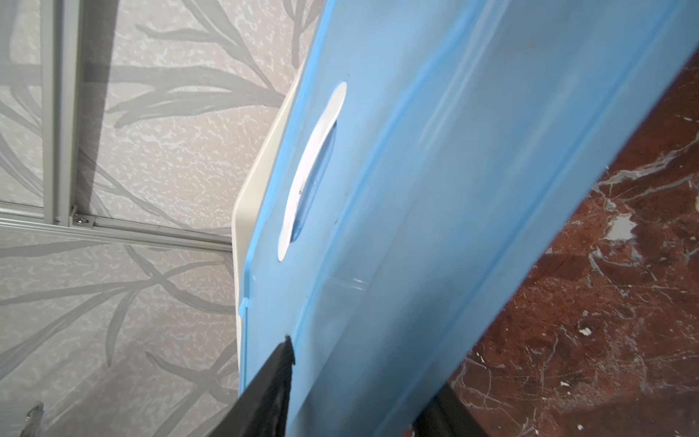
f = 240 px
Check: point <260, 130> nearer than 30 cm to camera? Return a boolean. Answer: false
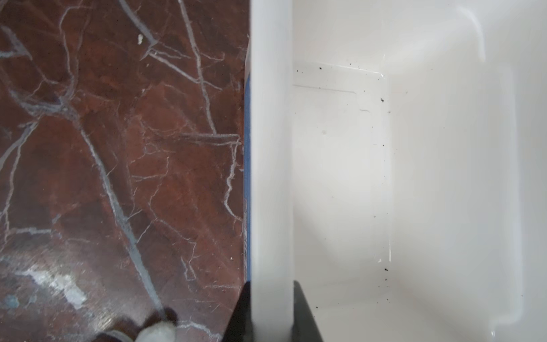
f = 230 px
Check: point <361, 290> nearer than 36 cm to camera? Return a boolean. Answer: true
